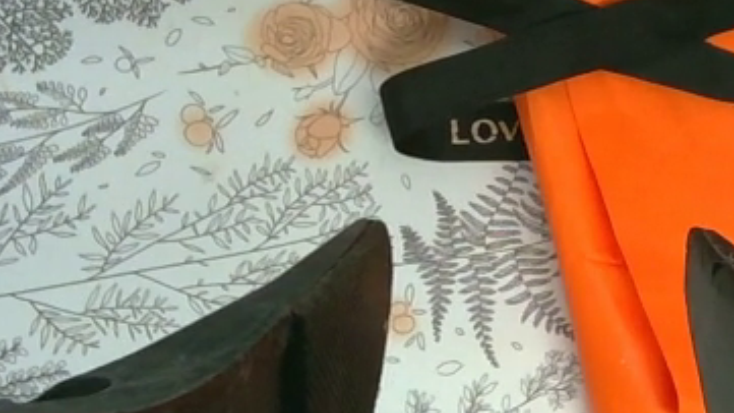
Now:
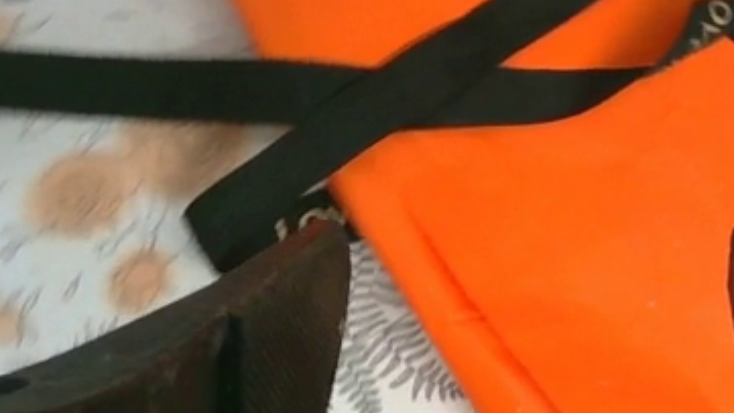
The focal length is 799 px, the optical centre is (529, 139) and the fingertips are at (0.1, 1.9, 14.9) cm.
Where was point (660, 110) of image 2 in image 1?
out of view
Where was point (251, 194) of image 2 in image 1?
[445, 87]
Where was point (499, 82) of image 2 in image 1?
[698, 54]
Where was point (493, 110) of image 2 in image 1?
[685, 77]
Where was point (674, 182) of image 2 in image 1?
out of view
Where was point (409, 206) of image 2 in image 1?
[585, 141]
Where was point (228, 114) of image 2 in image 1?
[444, 7]
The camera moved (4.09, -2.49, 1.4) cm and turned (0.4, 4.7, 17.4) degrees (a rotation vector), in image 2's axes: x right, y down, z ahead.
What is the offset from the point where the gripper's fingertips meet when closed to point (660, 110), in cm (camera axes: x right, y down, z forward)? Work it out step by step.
In image 1: out of view, so can't triangulate
Depth by eye ≈ 34.0 cm
Right of the camera = (x - centre x) × depth / focal length = (660 - 529) × 34.0 / 799 = 5.6 cm
Down from the camera = (y - centre y) × depth / focal length = (110 - 139) × 34.0 / 799 = -1.2 cm
Offset = (right, down, depth) - fingertips = (5.6, -1.2, 34.0) - (0.1, 1.9, 14.9) = (5.5, -3.1, 19.1) cm
Between the fingers? no
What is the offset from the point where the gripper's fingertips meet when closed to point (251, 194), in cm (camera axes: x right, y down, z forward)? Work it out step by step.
In image 1: (445, 87)
Lens distortion: small
With the camera's turn undone = (445, 87) rotated by (-0.4, -4.7, -17.4) degrees = (368, 130)
Parallax in x = 368 - 251 = 117 px
Pixels from centre = 368 - 529 = -161 px
Depth = (focal length × move right - pixels from centre × move ahead) / parallax = (799 × 4.09 - (-161) × 1.4) / 117 = (3267.91 - (-225.4)) / 117 = 3493.31 / 117 = 29.9 cm
Right of the camera = (x - centre x) × depth / focal length = (251 - 529) × 29.9 / 799 = -10.4 cm
Down from the camera = (y - centre y) × depth / focal length = (194 - 139) × 29.9 / 799 = 2.1 cm
Offset = (right, down, depth) - fingertips = (-10.4, 2.1, 29.9) - (0.1, 1.9, 14.9) = (-10.5, 0.2, 15.0) cm
Between the fingers? no
